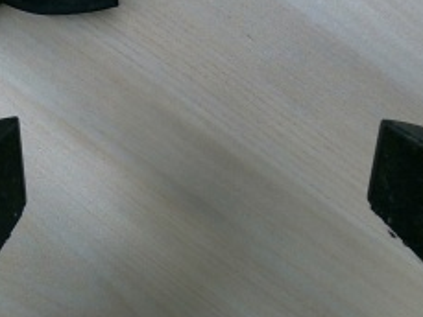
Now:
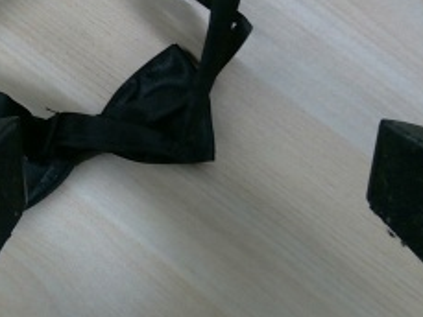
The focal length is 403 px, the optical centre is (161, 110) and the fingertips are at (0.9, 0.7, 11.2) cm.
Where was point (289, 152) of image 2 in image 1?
[205, 1]
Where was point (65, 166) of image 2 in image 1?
out of view
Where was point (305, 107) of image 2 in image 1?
out of view
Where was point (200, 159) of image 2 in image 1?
[102, 7]
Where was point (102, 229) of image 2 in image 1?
[3, 93]
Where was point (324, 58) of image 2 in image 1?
out of view
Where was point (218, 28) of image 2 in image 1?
out of view
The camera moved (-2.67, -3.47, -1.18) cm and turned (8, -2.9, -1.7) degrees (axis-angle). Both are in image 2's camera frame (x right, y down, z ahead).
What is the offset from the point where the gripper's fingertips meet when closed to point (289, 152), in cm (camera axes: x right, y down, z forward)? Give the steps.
Same point in image 1: (205, 1)
Lens distortion: small
Without the rotation = (205, 1) rotated by (-8, 2.9, 1.7) degrees = (227, 61)
Shift in y = 61 - 152 = -91 px
Pixels from centre = 61 - 110 = -49 px
Depth = (focal length · move down - pixels from centre · move ahead) / shift = (403 · (-3.47) - (-49) · (-1.18)) / (-91) = (-1398.41 - 57.82) / (-91) = -1456.23 / (-91) = 16.0 cm
Right of the camera = (x - centre x) · depth / focal length = (289 - 161) · 16.0 / 403 = 5.1 cm
Down from the camera = (y - centre y) · depth / focal length = (152 - 110) · 16.0 / 403 = 1.7 cm
Offset = (right, down, depth) - fingertips = (5.1, 1.7, 16.0) - (0.9, 0.7, 11.2) = (4.2, 1.0, 4.8) cm
Would the fingertips close on that exact spot? no
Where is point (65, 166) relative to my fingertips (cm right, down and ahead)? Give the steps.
Same point in image 1: out of view, so can't triangulate
Depth by eye ≈ 15.9 cm
Right of the camera = (x - centre x) · depth / focal length = (65 - 161) · 15.9 / 403 = -3.8 cm
Down from the camera = (y - centre y) · depth / focal length = (166 - 110) · 15.9 / 403 = 2.2 cm
Offset = (right, down, depth) - fingertips = (-3.8, 2.2, 15.9) - (0.9, 0.7, 11.2) = (-4.7, 1.5, 4.7) cm
Would the fingertips close on that exact spot? no
